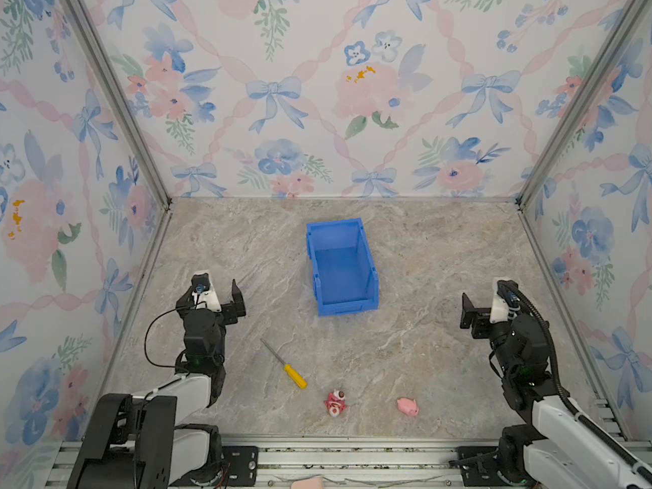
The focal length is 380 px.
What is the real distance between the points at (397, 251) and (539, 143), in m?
0.516
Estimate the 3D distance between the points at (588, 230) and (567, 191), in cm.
13.8
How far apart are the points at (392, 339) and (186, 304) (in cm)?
49.4
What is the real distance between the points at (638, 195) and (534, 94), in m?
0.350
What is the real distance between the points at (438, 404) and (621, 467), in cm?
39.7
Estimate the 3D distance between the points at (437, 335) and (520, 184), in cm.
61.8
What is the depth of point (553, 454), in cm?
61.1
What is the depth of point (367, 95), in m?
0.985
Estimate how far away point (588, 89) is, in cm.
92.5
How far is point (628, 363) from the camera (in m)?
0.843
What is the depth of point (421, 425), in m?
0.809
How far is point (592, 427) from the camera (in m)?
0.538
